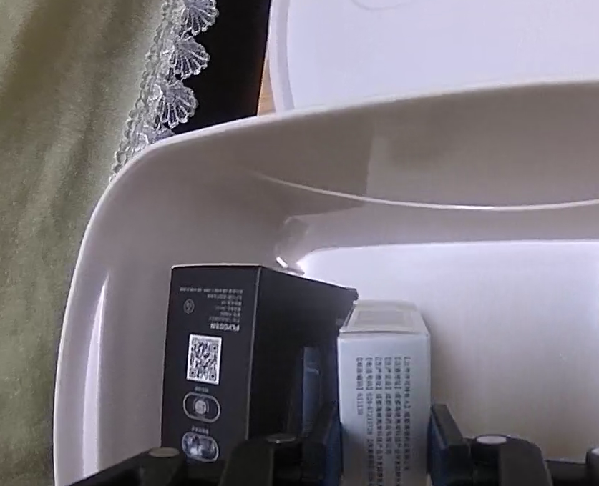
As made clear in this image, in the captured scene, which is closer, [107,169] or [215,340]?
[215,340]

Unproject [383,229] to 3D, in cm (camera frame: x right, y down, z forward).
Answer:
(3.3, -0.6, 21.3)

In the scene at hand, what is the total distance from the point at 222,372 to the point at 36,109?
272 mm

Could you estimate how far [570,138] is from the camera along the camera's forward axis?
0.129 meters

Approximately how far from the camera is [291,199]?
0.191 metres

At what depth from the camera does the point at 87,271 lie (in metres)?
0.175

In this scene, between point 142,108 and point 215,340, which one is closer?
point 215,340

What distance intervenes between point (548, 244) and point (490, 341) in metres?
0.045

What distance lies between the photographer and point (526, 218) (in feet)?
0.592

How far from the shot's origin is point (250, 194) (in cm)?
18.7

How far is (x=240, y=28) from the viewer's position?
0.533 meters

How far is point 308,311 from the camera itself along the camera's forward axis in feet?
0.623

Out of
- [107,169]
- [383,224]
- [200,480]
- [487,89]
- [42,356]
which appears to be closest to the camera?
[200,480]

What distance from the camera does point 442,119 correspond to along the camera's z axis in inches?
5.28

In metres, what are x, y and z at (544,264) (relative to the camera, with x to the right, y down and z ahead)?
(0.095, 0.007, 0.192)

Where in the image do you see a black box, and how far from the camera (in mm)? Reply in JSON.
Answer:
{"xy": [225, 356], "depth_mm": 174}

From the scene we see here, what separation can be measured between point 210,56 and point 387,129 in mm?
403

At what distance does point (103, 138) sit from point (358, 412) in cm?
35.1

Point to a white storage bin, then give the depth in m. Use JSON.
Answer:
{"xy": [540, 129], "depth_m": 0.128}
